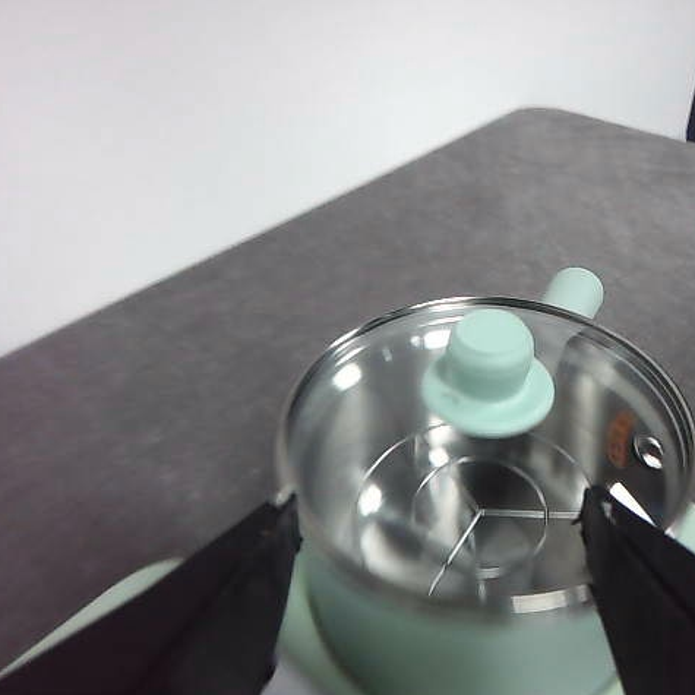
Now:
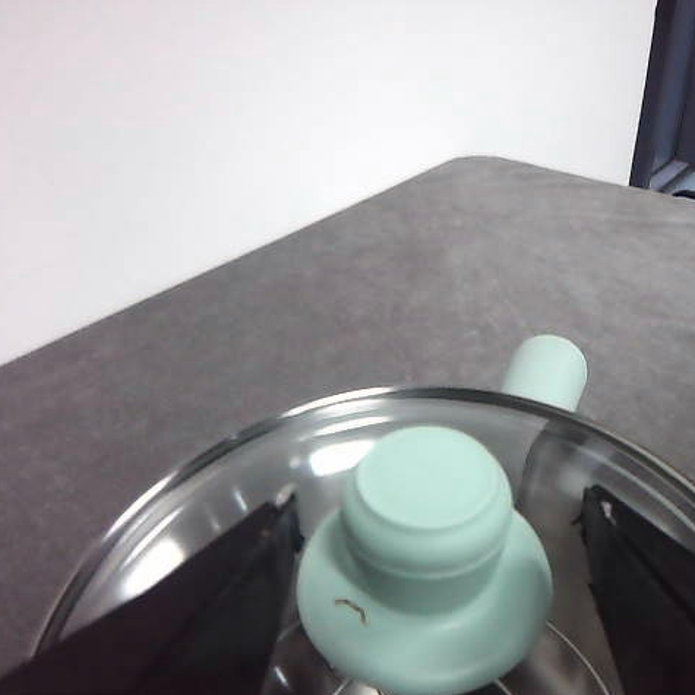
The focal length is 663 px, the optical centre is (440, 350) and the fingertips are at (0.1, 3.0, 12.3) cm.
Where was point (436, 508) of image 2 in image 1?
[495, 347]
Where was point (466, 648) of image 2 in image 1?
[507, 416]
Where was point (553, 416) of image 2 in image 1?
[572, 318]
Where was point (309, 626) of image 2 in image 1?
[427, 406]
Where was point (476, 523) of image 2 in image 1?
[514, 352]
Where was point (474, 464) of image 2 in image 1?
[515, 327]
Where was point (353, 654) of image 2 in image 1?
[453, 420]
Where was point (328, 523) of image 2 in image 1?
[438, 363]
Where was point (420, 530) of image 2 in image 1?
[487, 354]
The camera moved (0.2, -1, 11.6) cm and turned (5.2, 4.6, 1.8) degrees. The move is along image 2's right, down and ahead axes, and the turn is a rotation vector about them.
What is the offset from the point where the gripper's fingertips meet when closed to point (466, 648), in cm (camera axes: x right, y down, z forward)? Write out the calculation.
Same point in image 1: (507, 416)
Lens distortion: small
Corrected for the turn = (507, 416) rotated by (-5.2, -4.6, -1.8) degrees = (457, 476)
Parallax in y = 476 - 648 = -172 px
Pixels from centre = 476 - 350 = 126 px
Depth = (focal length * move down - pixels from centre * move ahead) / parallax = (663 * (-1) - 126 * 11.6) / (-172) = (-663 - 1461.6) / (-172) = -2124.6 / (-172) = 12.4 cm
Right of the camera = (x - centre x) * depth / focal length = (466 - 440) * 12.4 / 663 = 0.5 cm
Down from the camera = (y - centre y) * depth / focal length = (648 - 350) * 12.4 / 663 = 5.6 cm
From the fingertips = (right, down, depth) - fingertips = (0.5, 5.6, 12.4) - (0.1, 3.0, 12.3) = (0.4, 2.6, 0.1) cm
Between the fingers? no
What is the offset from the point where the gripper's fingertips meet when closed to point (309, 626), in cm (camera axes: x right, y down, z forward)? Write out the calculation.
Same point in image 1: (427, 406)
Lens distortion: small
Corrected for the turn = (427, 406) rotated by (-5.2, -4.6, -1.8) degrees = (376, 469)
Parallax in y = 469 - 626 = -157 px
Pixels from centre = 469 - 350 = 119 px
Depth = (focal length * move down - pixels from centre * move ahead) / parallax = (663 * (-1) - 119 * 11.6) / (-157) = (-663 - 1380.4) / (-157) = -2043.4 / (-157) = 13.0 cm
Right of the camera = (x - centre x) * depth / focal length = (309 - 440) * 13.0 / 663 = -2.6 cm
Down from the camera = (y - centre y) * depth / focal length = (626 - 350) * 13.0 / 663 = 5.4 cm
From the fingertips = (right, down, depth) - fingertips = (-2.6, 5.4, 13.0) - (0.1, 3.0, 12.3) = (-2.7, 2.4, 0.7) cm
Between the fingers? no
